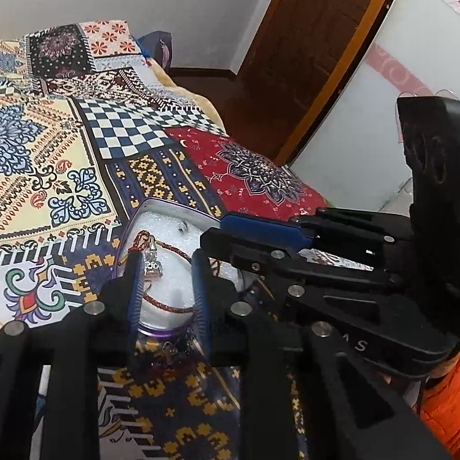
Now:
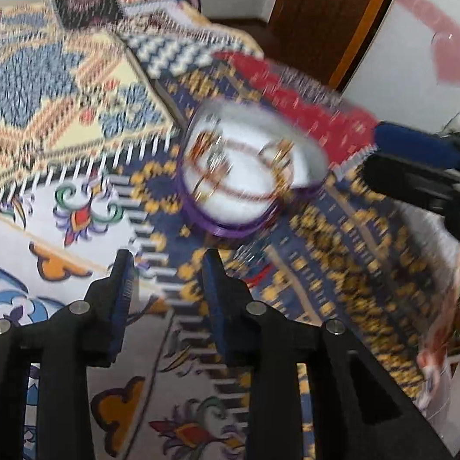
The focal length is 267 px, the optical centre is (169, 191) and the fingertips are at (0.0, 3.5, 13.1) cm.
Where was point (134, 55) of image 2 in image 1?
[89, 131]
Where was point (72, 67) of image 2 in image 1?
[29, 139]
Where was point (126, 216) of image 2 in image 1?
[67, 305]
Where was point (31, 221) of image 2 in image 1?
out of view
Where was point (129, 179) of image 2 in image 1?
[72, 269]
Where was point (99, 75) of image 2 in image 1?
[53, 153]
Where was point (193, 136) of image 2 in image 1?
[132, 233]
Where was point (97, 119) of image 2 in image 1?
[47, 204]
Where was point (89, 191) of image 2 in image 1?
[35, 277]
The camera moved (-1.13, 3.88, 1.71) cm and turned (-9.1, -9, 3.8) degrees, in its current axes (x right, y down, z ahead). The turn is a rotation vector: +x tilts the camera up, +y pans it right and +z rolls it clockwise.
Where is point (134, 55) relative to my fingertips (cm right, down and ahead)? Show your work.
In image 1: (89, 131)
Lens distortion: too large to triangulate
Estimated depth ≈ 24.6 cm
Right of the camera ≈ -3.6 cm
Down from the camera ≈ -13.9 cm
From the fingertips = (right, down, depth) - fingertips = (-3.6, -13.9, 24.6) - (0.0, 3.5, 13.1) = (-3.6, -17.4, 11.5) cm
Would closing now pinch that exact spot? no
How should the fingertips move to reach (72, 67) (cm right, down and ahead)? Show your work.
In image 1: (29, 139)
Lens distortion: too large to triangulate
Estimated depth ≈ 22.4 cm
Right of the camera ≈ -9.3 cm
Down from the camera ≈ -11.9 cm
From the fingertips = (right, down, depth) - fingertips = (-9.3, -11.9, 22.4) - (0.0, 3.5, 13.1) = (-9.3, -15.4, 9.3) cm
Would closing now pinch that exact spot? no
